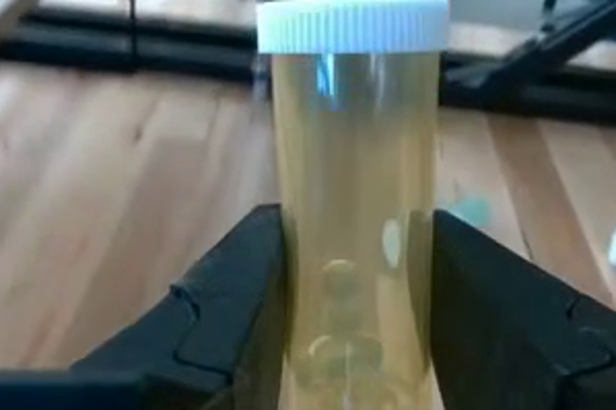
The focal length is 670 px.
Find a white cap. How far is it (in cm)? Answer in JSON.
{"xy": [369, 23], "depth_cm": 8.8}
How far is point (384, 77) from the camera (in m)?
0.09
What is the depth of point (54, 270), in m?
0.36
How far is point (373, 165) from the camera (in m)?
0.09
